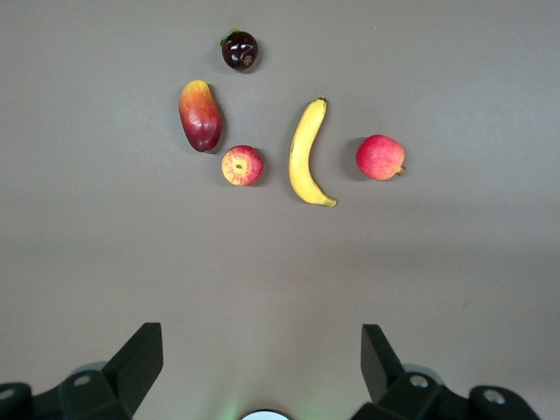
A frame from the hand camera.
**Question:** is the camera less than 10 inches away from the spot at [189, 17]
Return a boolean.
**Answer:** False

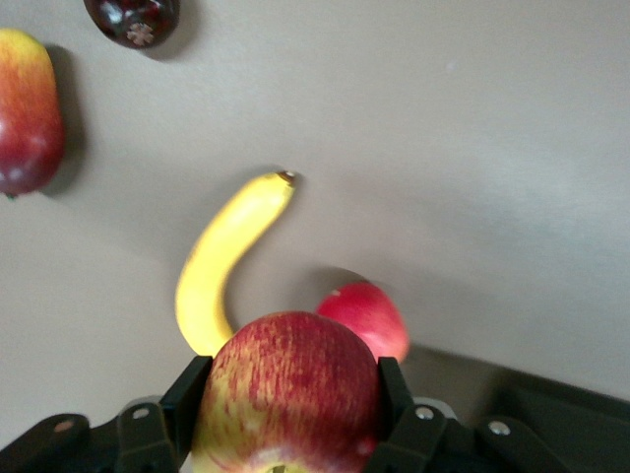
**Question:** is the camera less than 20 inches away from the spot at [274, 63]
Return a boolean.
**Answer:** True

